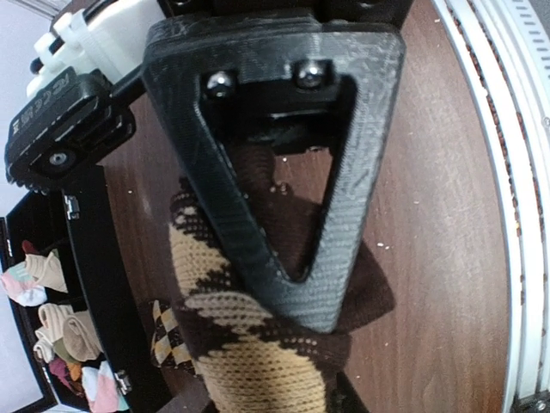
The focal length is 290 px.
| the spot at pixel <87, 83> observed depth (millimeters) | 71 |
| the spot at pixel <86, 286> observed depth (millimeters) | 282 |
| the spot at pixel <279, 211> observed depth (millimeters) | 69 |
